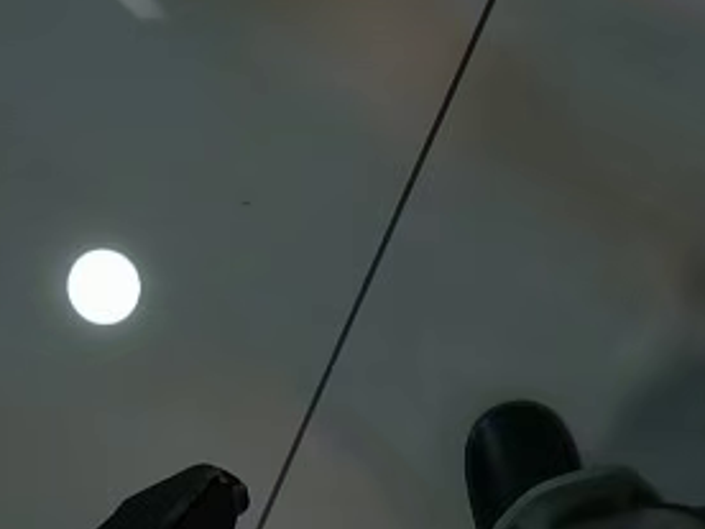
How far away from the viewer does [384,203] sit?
0.632 metres

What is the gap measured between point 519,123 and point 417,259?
0.336 feet

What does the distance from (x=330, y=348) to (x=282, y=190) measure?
100mm

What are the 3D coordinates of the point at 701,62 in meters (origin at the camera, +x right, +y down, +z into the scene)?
(0.212, -0.122, 0.620)

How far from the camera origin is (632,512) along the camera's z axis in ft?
0.890

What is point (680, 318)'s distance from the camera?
626 millimetres

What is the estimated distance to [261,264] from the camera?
636 millimetres

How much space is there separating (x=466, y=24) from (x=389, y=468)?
0.275 meters

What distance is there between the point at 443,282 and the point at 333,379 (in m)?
0.090

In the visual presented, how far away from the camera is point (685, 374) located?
628 millimetres

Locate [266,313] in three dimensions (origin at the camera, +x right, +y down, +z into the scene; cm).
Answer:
(-5.0, 3.0, 63.7)

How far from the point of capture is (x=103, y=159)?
0.643 m

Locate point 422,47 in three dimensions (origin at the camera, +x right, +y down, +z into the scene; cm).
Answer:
(4.4, -12.9, 62.8)

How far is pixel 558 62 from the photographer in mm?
625

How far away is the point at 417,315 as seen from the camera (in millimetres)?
633

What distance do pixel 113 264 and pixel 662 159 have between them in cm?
34.0

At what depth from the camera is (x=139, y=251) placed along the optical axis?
64.1 cm

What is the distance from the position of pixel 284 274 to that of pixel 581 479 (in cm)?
36.6
